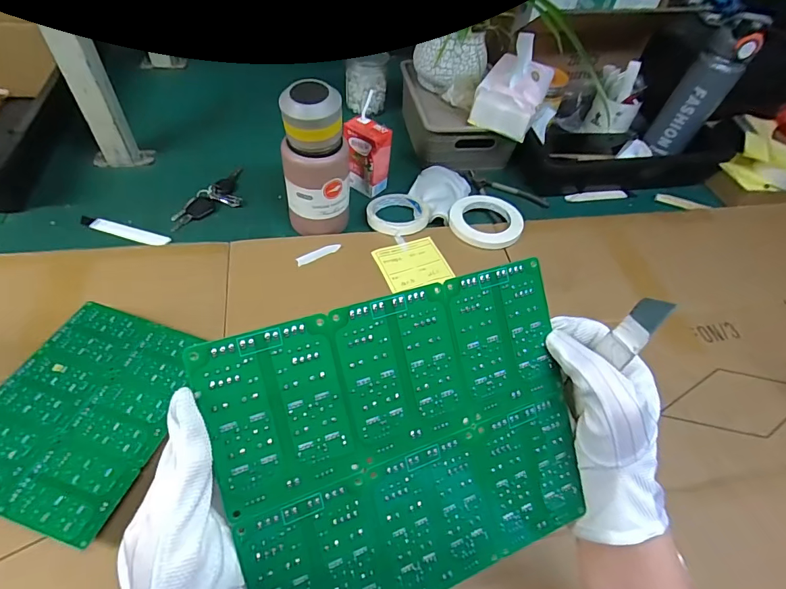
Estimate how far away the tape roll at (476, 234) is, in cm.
67.7
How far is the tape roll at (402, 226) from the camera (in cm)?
66.6
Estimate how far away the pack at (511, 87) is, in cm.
69.8
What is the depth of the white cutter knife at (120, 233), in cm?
62.0
